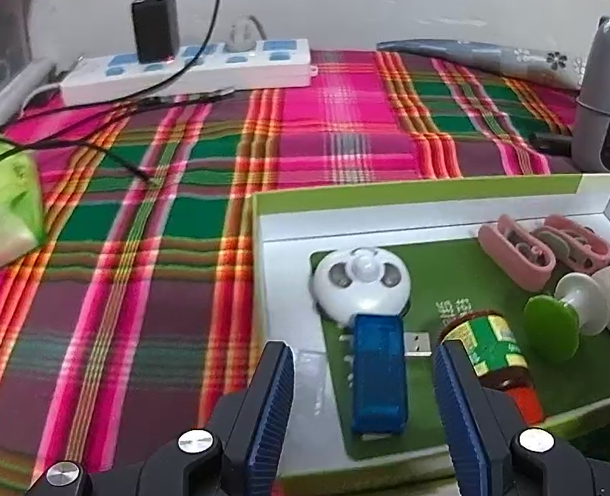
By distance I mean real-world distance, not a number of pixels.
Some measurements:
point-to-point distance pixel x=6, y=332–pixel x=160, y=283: 10 centimetres
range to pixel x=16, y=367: 19 centimetres
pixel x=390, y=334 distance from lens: 19 centimetres
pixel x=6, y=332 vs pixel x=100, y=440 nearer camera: Pixel x=100, y=440
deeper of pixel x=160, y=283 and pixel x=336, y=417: Pixel x=160, y=283
